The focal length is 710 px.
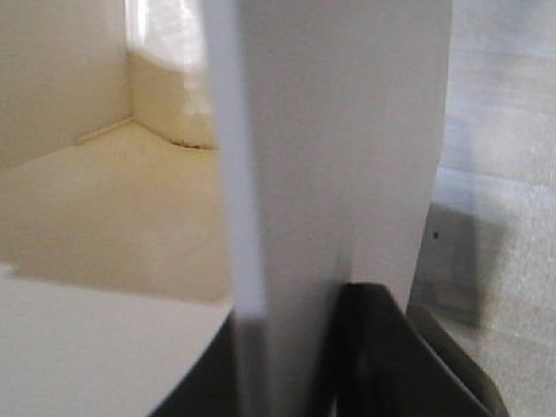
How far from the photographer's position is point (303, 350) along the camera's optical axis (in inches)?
4.18

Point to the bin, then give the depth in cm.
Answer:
[323, 97], 11.3 cm

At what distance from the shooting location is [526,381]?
76.1cm

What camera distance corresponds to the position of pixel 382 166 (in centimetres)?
17.4

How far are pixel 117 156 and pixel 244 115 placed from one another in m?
0.518

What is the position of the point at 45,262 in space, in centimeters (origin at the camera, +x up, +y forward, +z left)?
(-2.9, 39.8, 12.6)

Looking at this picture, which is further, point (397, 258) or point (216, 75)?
point (397, 258)

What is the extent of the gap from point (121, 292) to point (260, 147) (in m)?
0.297

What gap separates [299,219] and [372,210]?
0.066m

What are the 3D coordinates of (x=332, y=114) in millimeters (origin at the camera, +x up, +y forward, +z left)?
(16, 121, -9)

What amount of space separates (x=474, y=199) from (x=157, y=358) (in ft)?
1.705

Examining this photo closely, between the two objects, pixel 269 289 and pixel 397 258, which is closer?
pixel 269 289

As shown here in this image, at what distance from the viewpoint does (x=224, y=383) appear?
86 millimetres

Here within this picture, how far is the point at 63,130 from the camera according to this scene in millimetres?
567

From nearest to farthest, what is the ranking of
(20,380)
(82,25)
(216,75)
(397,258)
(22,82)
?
(216,75)
(397,258)
(20,380)
(22,82)
(82,25)

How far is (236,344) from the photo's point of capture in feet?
0.310

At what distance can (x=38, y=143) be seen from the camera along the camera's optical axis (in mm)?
527

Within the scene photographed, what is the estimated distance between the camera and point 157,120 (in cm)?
71.4
